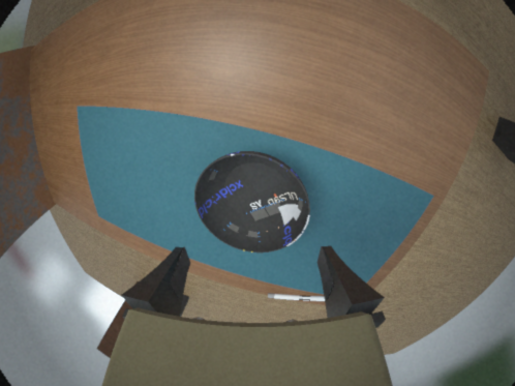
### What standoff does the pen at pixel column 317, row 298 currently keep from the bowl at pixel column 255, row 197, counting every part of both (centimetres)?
16.8cm.

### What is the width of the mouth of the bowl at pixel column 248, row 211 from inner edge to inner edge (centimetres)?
12.5cm.

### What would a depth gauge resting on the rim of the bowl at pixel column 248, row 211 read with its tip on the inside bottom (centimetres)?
3.8cm.

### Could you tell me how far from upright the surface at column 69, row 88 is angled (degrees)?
90°.

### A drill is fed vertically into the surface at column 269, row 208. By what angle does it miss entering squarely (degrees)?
0°.

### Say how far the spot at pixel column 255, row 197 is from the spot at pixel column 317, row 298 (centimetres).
25.0cm.

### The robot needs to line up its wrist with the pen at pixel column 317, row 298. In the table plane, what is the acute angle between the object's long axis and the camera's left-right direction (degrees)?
3°.

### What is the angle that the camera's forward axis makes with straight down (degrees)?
32°.

